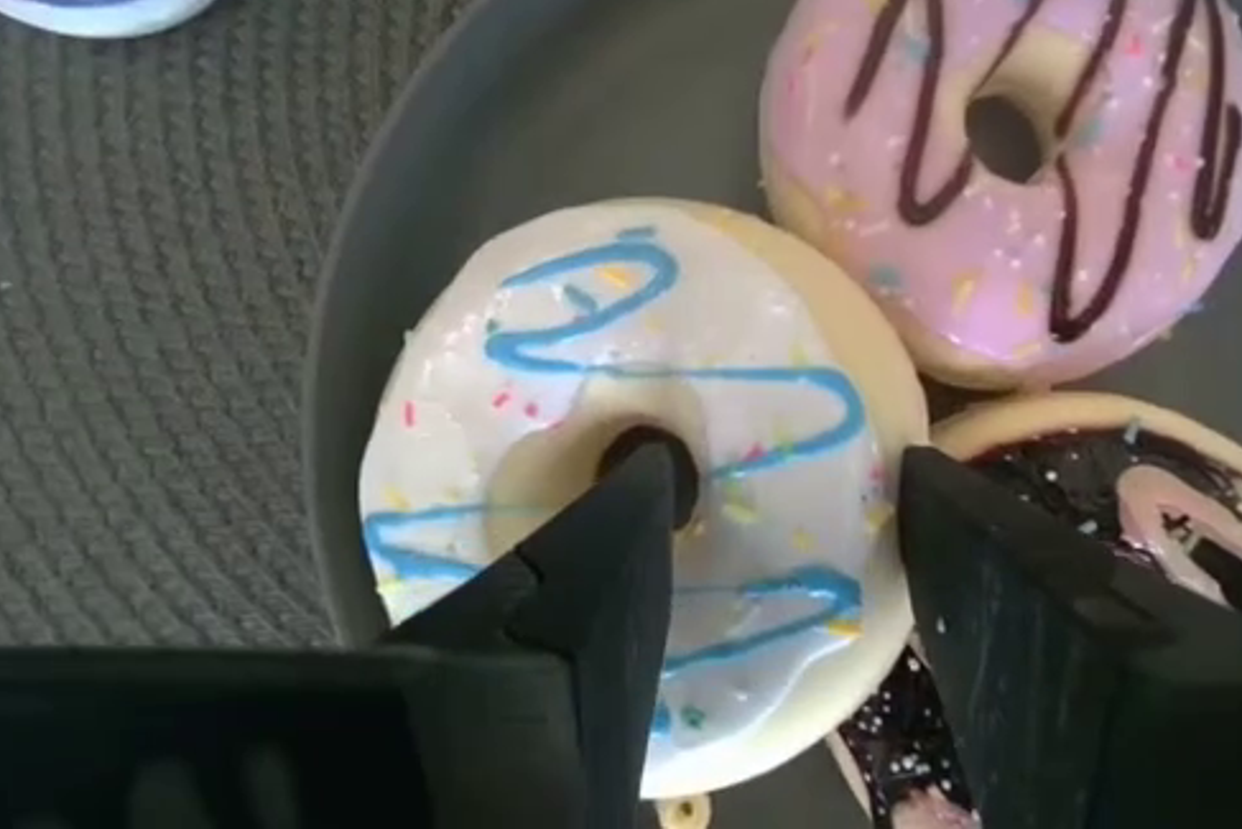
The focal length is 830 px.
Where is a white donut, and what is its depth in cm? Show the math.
Pixel: (641, 315)
Edge pixels: (430, 312), (898, 643)
Size in the image = √((898 − 430)² + (643 − 312)²) = 573 px
Actual size ≈ 8.0 cm
Distance = focal length × actual size ÷ size in the image = 830 × 8.0 ÷ 573 = 11.6 cm
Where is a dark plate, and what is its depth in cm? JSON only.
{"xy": [580, 100], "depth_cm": 14.9}
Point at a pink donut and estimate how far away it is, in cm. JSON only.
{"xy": [1039, 243], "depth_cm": 12.7}
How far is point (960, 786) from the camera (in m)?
0.127
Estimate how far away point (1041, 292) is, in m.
0.127
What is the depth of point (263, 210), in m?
0.145
